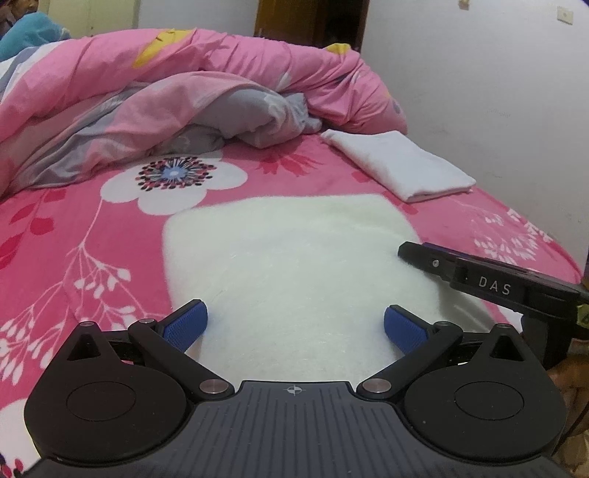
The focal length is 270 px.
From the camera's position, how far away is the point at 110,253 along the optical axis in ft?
0.842

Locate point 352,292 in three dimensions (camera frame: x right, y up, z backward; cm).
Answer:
(3.6, -3.1, -16.8)

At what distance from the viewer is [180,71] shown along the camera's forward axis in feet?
1.445

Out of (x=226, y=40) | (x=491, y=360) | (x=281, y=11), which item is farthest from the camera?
(x=281, y=11)

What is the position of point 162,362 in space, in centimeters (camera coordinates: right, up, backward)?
(-4.0, -3.6, -7.0)

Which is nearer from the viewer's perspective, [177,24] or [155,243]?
[155,243]

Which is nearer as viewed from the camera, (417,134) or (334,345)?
(334,345)

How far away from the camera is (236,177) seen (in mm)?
440

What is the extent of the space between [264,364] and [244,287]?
0.055 m

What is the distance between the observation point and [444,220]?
0.414 meters

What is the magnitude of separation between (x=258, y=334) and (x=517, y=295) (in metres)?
0.149

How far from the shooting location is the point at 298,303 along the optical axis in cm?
15.8

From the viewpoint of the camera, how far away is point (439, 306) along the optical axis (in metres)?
0.162

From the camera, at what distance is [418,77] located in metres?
1.331

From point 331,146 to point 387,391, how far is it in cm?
62.7

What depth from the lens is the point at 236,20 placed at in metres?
1.807

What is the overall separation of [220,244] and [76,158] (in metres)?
0.390

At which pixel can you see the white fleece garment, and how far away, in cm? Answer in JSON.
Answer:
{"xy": [295, 265], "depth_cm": 18.4}

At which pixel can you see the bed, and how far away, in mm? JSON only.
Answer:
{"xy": [110, 235], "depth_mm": 281}
